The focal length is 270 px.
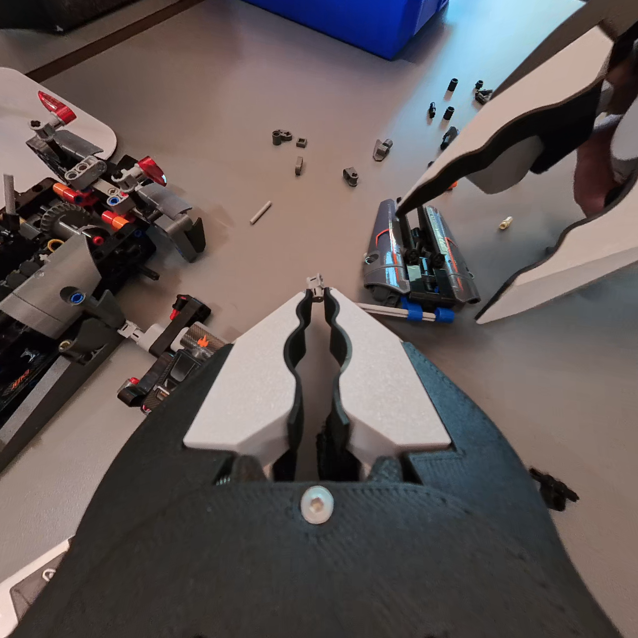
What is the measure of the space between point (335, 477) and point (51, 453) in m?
0.15

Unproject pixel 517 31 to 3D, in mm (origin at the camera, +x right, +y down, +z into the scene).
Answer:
(246, -356, 331)

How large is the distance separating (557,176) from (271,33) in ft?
1.08

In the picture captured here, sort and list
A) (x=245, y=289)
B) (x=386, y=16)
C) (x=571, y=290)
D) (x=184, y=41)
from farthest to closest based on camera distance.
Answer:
(x=184, y=41) > (x=386, y=16) > (x=245, y=289) > (x=571, y=290)

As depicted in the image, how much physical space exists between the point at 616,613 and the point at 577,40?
26.2cm

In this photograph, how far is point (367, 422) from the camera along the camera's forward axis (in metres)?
0.07

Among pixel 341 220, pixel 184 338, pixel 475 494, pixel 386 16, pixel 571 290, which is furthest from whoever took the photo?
pixel 386 16

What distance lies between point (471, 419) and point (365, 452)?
0.03 m

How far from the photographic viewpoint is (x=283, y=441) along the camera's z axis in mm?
71

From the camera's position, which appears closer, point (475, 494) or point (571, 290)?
point (475, 494)

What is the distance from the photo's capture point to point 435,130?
252 millimetres

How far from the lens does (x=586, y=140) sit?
0.463 feet

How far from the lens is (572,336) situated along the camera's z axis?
18.1 centimetres

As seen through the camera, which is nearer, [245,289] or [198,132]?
[245,289]

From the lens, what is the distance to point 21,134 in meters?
0.21

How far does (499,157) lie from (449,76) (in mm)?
224

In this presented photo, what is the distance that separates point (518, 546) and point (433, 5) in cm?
42.1

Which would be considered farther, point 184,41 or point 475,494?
point 184,41

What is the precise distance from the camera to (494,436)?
0.213 feet

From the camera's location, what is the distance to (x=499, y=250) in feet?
0.67

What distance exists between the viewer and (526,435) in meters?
0.15

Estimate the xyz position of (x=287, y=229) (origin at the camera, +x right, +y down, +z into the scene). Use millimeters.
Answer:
(-24, -67, 199)

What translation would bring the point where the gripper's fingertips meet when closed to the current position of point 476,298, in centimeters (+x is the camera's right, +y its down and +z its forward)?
(9.0, 0.4, 0.2)

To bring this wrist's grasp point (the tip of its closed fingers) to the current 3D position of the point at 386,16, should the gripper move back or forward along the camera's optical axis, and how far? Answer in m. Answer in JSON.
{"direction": "forward", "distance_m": 0.106}

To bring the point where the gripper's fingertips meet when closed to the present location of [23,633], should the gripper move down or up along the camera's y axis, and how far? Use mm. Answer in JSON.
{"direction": "down", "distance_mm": 61}

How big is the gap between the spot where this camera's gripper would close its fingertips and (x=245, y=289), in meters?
0.06

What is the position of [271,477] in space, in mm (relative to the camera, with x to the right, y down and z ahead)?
(-25, 82, 139)
